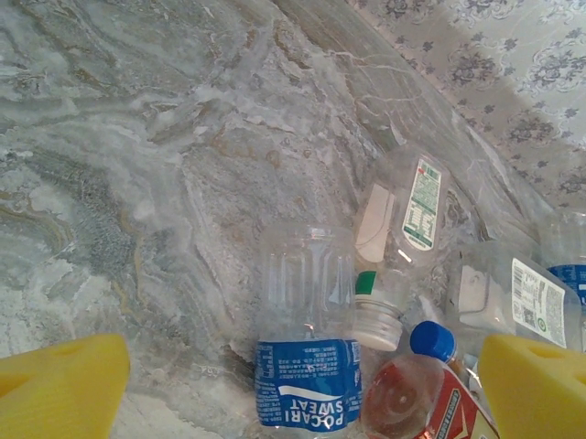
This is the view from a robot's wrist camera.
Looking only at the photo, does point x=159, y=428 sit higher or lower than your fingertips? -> Point x=159, y=428 is lower in the photo.
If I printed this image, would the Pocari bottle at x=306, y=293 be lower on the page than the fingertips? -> No.
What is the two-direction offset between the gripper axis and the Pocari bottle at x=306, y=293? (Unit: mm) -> You'd move 3 mm to the right and 61 mm down.
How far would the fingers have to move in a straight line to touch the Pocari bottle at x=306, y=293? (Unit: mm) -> I estimate 124 mm.
